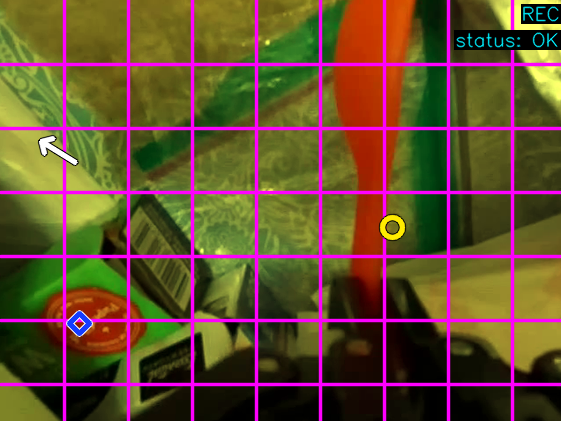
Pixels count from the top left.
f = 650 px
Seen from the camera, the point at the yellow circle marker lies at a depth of 26 centimeters.
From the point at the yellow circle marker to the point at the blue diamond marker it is 13 centimeters.
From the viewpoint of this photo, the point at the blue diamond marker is 23 centimeters away.
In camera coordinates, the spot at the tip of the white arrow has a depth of 26 centimeters.
